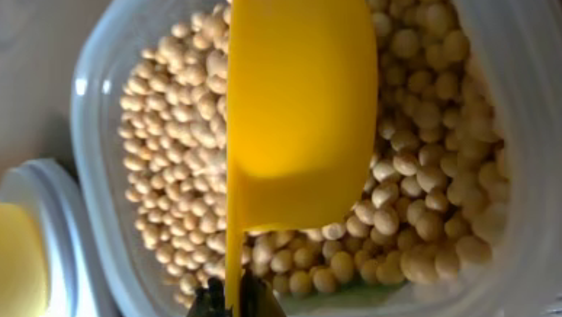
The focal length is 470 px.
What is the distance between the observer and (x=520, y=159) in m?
0.084

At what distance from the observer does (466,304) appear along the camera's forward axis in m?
0.090

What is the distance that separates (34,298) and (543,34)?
33.9 cm

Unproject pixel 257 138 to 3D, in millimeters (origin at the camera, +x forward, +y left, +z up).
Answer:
(97, 5, 4)

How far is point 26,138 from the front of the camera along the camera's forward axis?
1.412ft

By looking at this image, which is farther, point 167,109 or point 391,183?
point 167,109

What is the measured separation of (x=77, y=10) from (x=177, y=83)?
21.6 centimetres

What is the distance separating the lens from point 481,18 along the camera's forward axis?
8.7 centimetres

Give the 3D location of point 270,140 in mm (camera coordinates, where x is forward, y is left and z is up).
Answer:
(98, 2, 4)

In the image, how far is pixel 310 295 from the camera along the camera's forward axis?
0.444 ft

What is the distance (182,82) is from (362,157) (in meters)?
0.080

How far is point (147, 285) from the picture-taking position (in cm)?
17.2

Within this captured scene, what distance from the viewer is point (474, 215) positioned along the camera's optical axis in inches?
4.21

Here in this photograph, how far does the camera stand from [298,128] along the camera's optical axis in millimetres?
99

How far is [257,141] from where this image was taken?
9.7 centimetres

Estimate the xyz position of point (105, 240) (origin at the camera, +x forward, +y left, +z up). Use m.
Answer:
(0.177, 0.069, -0.032)

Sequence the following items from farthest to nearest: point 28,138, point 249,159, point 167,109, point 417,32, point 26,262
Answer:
point 28,138
point 26,262
point 167,109
point 417,32
point 249,159

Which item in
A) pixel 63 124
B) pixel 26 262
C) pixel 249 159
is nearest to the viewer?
pixel 249 159

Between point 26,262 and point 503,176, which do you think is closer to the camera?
point 503,176

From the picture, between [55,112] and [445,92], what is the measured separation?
1.133 ft

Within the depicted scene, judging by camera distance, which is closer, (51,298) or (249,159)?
(249,159)
